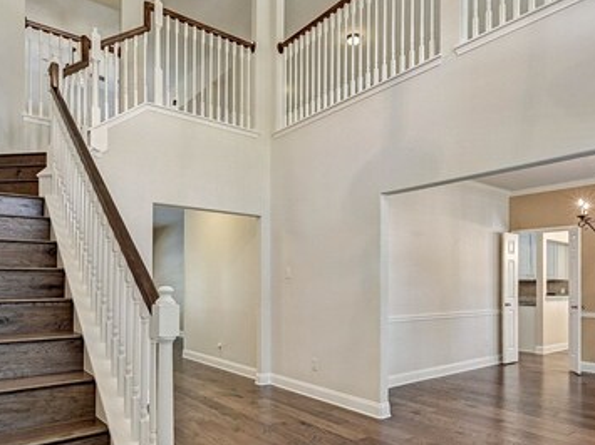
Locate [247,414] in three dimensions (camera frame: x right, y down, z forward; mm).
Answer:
(-469, 1777, 3857)

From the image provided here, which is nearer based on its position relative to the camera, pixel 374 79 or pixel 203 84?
pixel 374 79

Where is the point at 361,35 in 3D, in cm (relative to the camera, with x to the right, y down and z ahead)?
(58, -170, 434)

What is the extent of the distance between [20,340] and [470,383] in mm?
4809

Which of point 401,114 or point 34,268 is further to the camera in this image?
point 401,114

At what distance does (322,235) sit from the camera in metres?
4.57

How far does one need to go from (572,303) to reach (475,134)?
4.09 meters

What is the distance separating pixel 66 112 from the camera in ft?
9.62

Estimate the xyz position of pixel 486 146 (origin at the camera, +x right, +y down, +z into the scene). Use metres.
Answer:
(1.32, -0.51, 3.22)

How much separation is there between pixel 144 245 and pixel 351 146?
222cm

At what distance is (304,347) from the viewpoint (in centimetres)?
463

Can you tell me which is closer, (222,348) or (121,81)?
(121,81)

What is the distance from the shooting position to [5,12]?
477cm

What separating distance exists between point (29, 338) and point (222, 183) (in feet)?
9.80

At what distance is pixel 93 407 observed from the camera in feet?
6.41

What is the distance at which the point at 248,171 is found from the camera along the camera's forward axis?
5100 mm

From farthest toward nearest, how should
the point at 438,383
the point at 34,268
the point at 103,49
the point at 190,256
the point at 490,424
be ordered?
the point at 190,256 → the point at 438,383 → the point at 103,49 → the point at 490,424 → the point at 34,268

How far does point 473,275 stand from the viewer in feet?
20.5

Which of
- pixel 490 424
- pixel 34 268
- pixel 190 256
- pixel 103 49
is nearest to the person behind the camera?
pixel 34 268

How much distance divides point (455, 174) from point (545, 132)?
0.67 m

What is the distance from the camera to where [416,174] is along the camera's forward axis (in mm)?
3709

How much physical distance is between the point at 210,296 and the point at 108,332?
4.34 m

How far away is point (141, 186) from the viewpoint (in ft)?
14.1
